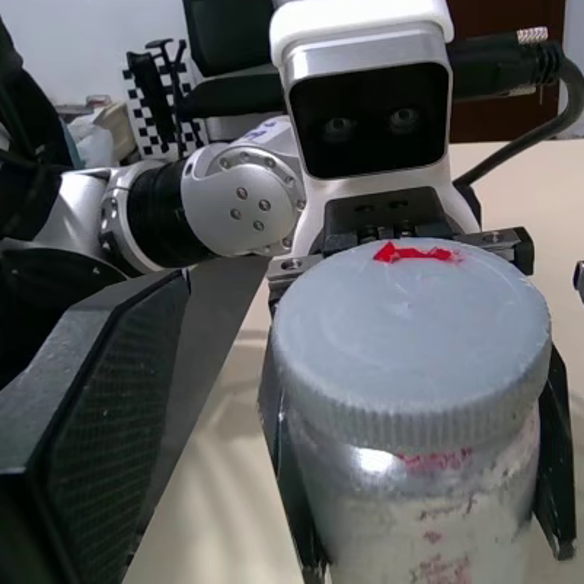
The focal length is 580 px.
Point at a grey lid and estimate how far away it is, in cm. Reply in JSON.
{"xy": [418, 354], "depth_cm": 8.6}
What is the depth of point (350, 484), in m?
0.09
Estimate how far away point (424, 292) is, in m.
0.10
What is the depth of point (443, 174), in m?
0.18
